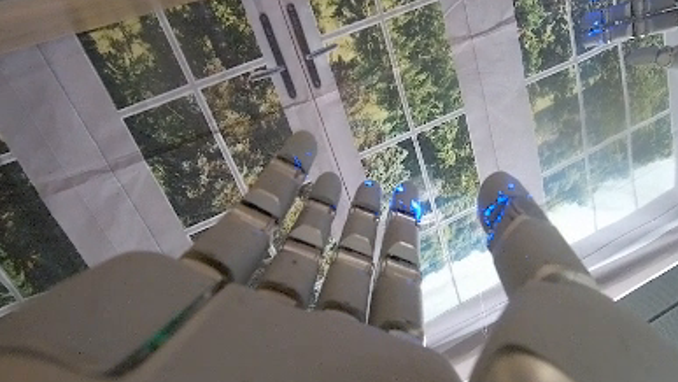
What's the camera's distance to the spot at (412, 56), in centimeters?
71.4

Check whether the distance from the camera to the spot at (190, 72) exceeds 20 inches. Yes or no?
yes

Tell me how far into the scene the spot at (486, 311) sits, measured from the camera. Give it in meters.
0.878

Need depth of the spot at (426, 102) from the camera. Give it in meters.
0.739

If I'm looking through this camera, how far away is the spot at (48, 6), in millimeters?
426

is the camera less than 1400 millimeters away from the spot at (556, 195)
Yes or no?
yes

